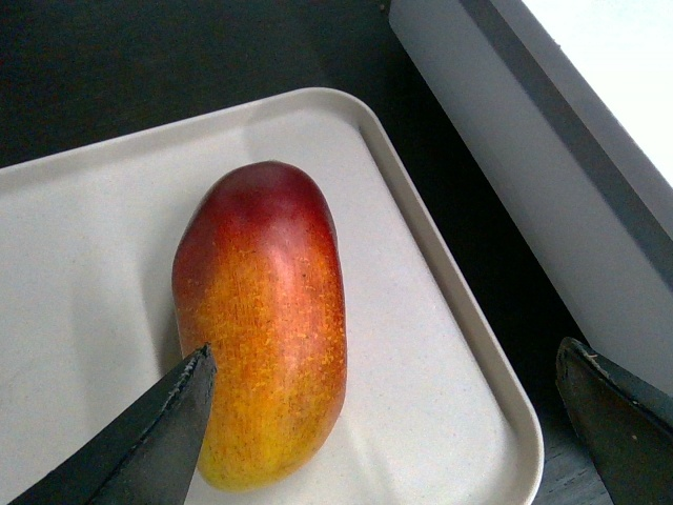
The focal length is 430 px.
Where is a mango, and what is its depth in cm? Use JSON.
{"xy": [258, 284], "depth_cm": 13.2}
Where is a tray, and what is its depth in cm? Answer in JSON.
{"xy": [437, 426], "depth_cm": 17.0}
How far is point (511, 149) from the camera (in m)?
0.164
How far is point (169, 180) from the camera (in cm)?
21.0
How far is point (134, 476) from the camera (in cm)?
6.9
